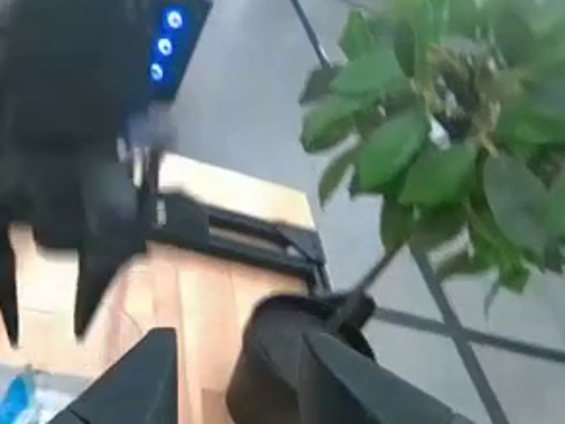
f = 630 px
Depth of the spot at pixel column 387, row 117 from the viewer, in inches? 12.6 in
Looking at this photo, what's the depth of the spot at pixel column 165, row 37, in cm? 246.0 cm
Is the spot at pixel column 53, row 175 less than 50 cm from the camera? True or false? True
